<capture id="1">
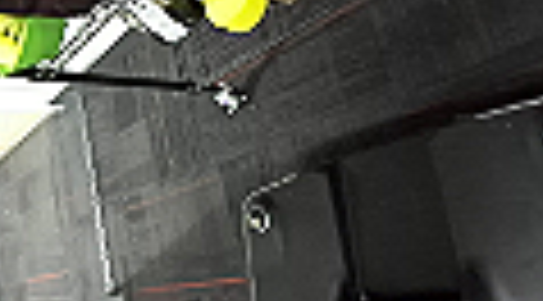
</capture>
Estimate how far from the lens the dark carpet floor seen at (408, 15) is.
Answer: 88.9 cm from the camera.
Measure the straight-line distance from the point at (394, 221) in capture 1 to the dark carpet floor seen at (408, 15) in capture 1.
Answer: My estimate is 48.6 cm.
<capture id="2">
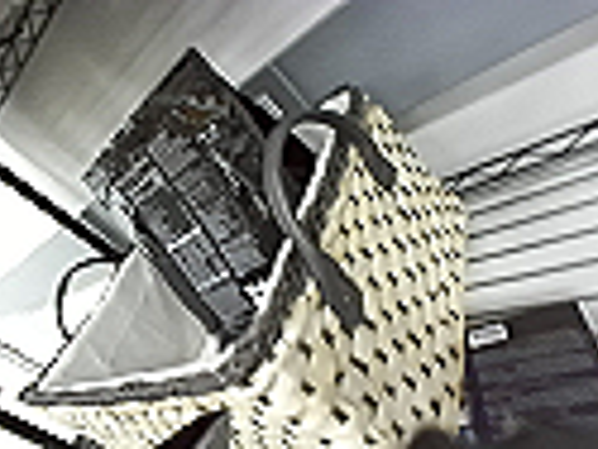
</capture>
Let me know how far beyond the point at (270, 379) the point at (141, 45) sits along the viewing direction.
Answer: By about 32.4 cm.
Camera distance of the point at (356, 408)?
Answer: Somewhere near 22.2 cm.
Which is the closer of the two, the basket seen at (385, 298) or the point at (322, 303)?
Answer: Going with the point at (322, 303).
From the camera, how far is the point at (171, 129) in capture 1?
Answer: Estimated at 147.7 cm.
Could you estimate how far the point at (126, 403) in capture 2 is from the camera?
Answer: Looks like 28.0 cm.
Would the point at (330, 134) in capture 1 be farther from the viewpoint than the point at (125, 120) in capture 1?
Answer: no
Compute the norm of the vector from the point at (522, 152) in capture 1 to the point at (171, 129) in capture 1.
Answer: 118.6 cm or so.
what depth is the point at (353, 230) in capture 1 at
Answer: Roughly 71.9 cm from the viewpoint.
